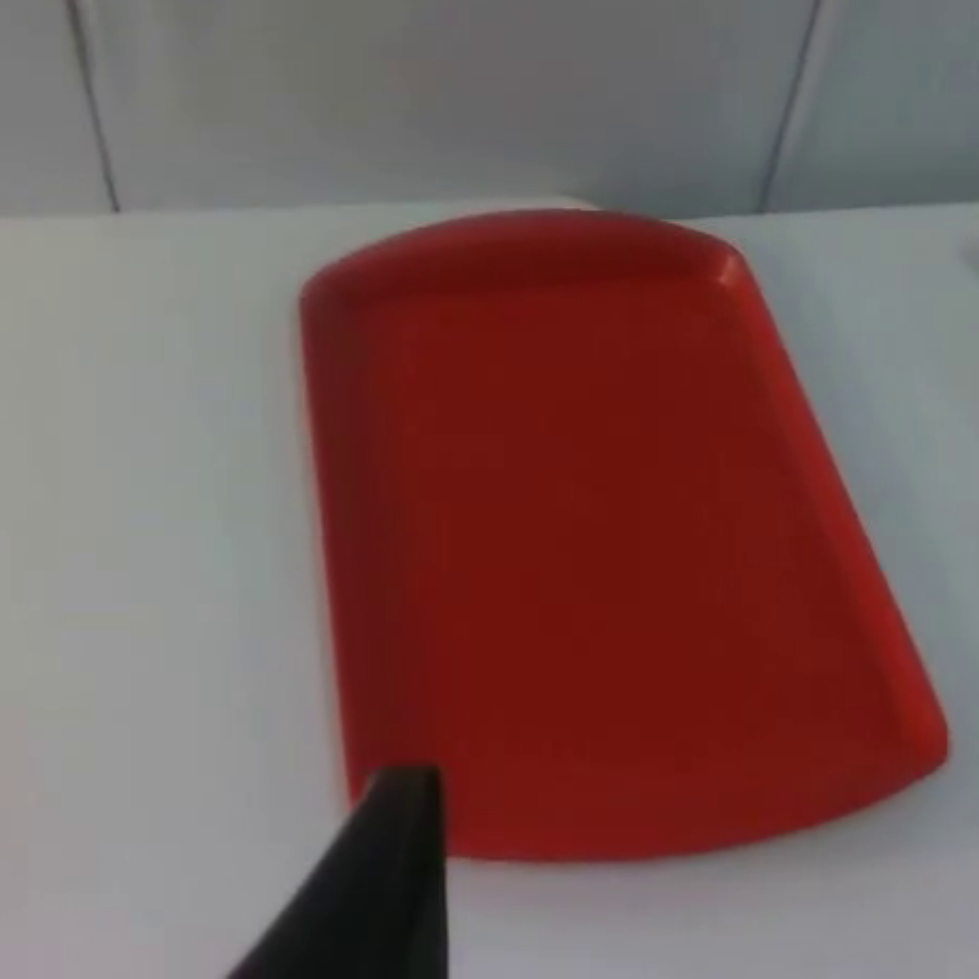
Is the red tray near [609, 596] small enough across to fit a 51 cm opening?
Yes.
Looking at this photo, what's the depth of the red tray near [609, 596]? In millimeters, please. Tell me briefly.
The red tray near [609, 596] is at a depth of 605 mm.
